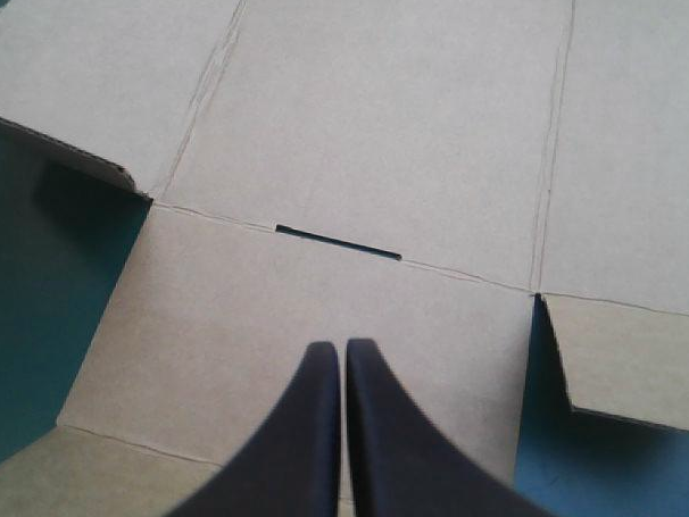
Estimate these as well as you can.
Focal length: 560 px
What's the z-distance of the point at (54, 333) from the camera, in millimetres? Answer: 237 millimetres
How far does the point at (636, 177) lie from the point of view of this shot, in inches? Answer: 10.6 inches
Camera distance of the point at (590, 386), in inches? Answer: 7.3 inches
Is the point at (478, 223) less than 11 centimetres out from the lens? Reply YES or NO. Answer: NO
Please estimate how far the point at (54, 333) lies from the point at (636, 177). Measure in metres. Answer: 0.271 metres
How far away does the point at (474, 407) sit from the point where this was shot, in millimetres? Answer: 232 millimetres
